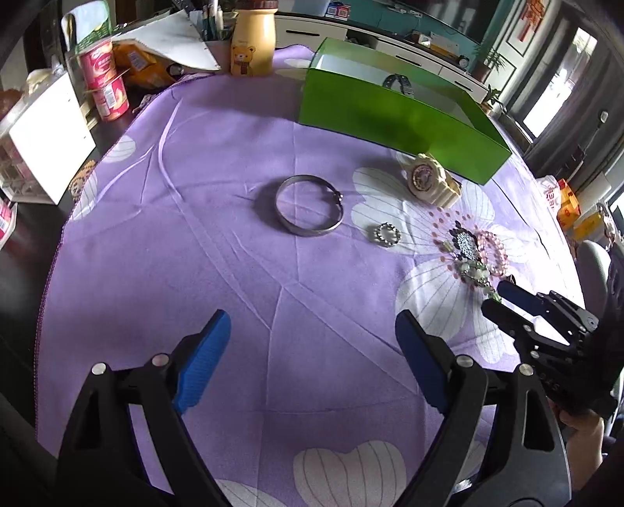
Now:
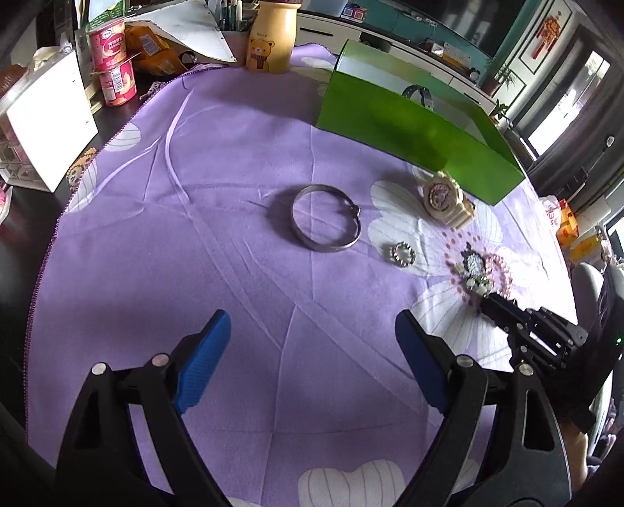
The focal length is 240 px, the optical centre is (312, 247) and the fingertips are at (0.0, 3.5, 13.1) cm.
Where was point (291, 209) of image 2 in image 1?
[275, 199]
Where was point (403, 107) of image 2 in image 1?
[383, 97]
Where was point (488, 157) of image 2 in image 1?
[475, 138]
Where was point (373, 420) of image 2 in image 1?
[365, 398]
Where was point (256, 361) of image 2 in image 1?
[247, 342]
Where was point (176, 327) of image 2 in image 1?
[173, 322]
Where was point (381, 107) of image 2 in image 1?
[361, 99]
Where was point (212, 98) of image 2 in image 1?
[200, 105]
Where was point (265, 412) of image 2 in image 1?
[257, 392]
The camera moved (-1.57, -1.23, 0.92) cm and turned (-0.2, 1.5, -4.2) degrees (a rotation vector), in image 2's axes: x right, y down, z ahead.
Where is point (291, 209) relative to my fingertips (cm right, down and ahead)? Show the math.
Match in image 1: (275, 199)
Lens distortion: small
Without the rotation = (275, 199) rotated by (0.2, -1.5, 4.2) degrees = (272, 195)
Parallax in x = 272 - 291 = -19 px
Pixels from centre = 272 - 312 = -40 px
Depth = (focal length * move right - pixels from centre * move ahead) / parallax = (240 * (-1.57) - (-40) * 0.92) / (-19) = (-376.8 - (-36.8)) / (-19) = -340 / (-19) = 17.9 cm
Right of the camera = (x - centre x) * depth / focal length = (291 - 312) * 17.9 / 240 = -1.6 cm
Down from the camera = (y - centre y) * depth / focal length = (209 - 247) * 17.9 / 240 = -2.8 cm
Offset = (right, down, depth) - fingertips = (-1.6, -2.8, 17.9) - (0.0, 3.5, 13.1) = (-1.6, -6.3, 4.8) cm
Between the fingers? no
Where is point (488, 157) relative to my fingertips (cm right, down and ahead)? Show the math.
Match in image 1: (475, 138)
Lens distortion: too large to triangulate
Estimated depth: about 21.1 cm
Right of the camera: about 20.8 cm
Down from the camera: about -10.6 cm
Offset = (right, down, depth) - fingertips = (20.8, -10.6, 21.1) - (0.0, 3.5, 13.1) = (20.8, -14.1, 8.0) cm
Between the fingers? no
